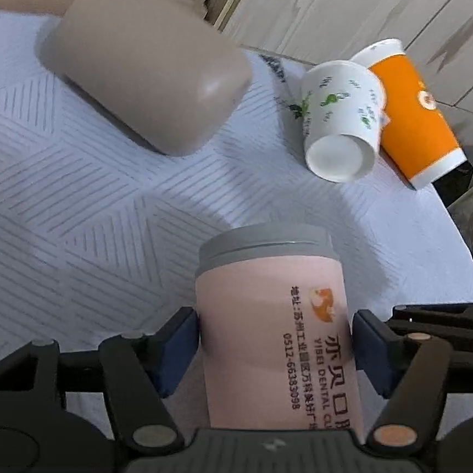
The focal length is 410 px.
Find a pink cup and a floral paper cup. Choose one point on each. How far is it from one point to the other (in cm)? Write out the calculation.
Pink cup: pixel (273, 322), depth ≈ 13.1 cm
Floral paper cup: pixel (341, 122), depth ≈ 28.1 cm
Offset in the image plane ≈ 11.3 cm
Depth offset = 28.1 - 13.1 = 15.0 cm
Distance = √(offset in the image plane² + depth offset²) = √(11.3² + 15.0²) = 18.8 cm
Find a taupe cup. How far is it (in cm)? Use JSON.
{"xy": [146, 64], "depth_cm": 19.8}
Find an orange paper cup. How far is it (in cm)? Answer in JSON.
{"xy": [418, 113], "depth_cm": 35.0}
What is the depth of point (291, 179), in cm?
29.3
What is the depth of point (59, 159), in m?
0.20
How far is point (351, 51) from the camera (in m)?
0.72
